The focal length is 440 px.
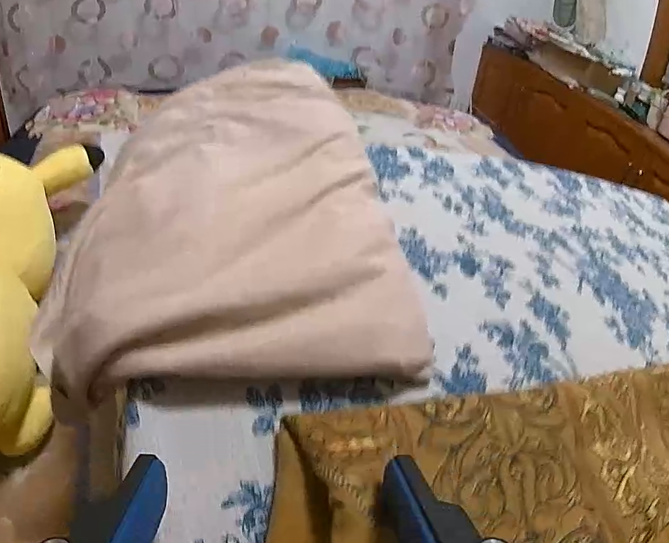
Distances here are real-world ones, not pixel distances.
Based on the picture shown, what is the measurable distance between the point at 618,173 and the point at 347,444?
1.67 m

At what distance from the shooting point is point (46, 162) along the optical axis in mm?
468

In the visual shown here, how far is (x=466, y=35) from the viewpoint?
1.89 meters

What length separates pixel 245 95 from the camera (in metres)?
0.29

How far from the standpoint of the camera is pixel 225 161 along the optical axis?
8.94 inches

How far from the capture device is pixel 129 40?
4.990 feet

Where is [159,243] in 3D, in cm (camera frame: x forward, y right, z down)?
(17.6, -7.3, -1.4)

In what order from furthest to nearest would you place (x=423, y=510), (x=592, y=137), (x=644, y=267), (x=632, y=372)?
1. (x=592, y=137)
2. (x=644, y=267)
3. (x=632, y=372)
4. (x=423, y=510)

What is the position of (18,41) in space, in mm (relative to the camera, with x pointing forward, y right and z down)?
(1313, -1237, -1068)

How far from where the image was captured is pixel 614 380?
17.0 cm

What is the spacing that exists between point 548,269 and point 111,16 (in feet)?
6.16

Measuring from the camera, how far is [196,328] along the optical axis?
14.9 centimetres

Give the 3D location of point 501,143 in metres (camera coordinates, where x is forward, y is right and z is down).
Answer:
(1.346, 0.555, -0.440)

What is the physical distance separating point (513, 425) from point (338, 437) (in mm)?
66

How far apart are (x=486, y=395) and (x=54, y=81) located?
2024 mm

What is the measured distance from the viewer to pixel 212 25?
161.2 cm

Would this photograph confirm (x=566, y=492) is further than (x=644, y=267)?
No

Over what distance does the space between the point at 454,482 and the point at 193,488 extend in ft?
0.27

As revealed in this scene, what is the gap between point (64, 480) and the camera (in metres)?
0.30

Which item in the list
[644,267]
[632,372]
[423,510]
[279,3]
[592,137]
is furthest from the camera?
[279,3]

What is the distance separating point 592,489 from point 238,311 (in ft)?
0.49

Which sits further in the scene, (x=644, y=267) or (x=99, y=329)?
(x=644, y=267)
